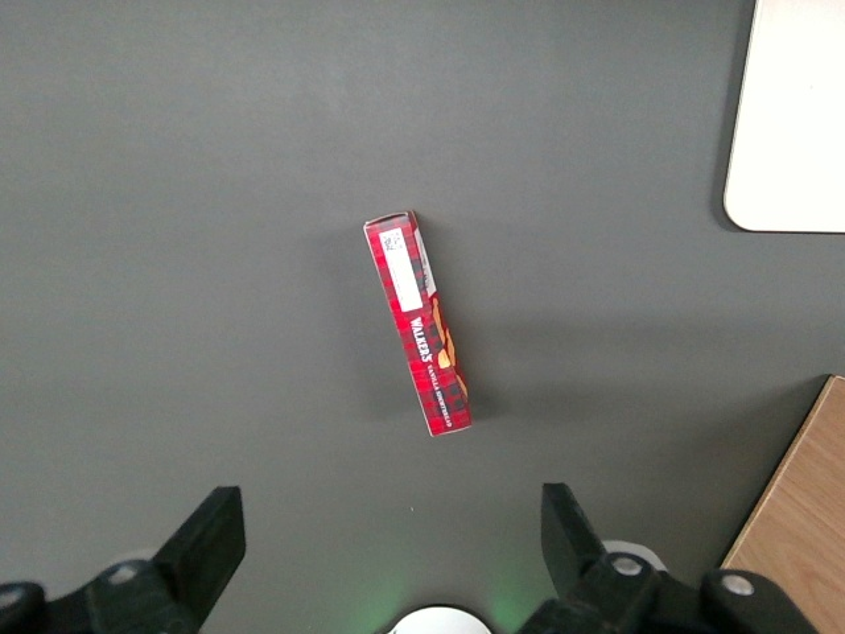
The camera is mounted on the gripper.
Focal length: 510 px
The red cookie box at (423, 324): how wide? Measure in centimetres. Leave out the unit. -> 4.2
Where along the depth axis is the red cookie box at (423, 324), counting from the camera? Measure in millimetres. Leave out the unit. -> 462
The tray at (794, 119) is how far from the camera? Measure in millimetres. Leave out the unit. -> 497
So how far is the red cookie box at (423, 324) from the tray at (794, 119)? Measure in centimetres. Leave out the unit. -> 41.5
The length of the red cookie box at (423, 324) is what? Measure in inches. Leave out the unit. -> 8.3
